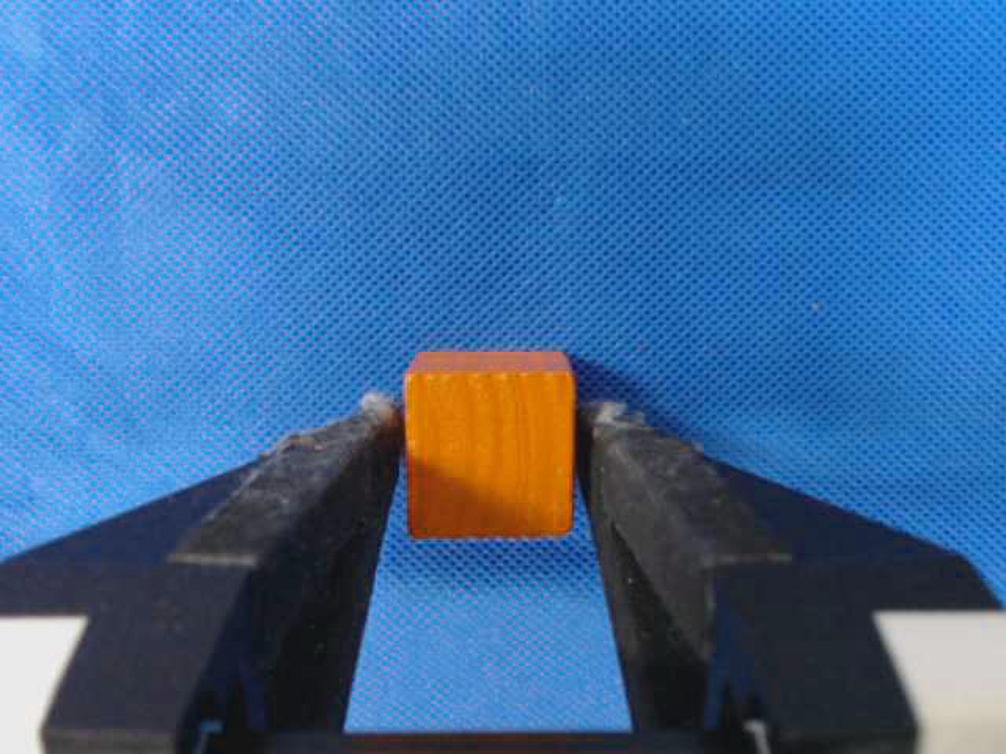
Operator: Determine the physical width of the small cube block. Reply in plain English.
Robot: About 2.7 cm across.
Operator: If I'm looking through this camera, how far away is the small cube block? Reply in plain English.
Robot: 16.4 cm from the camera.
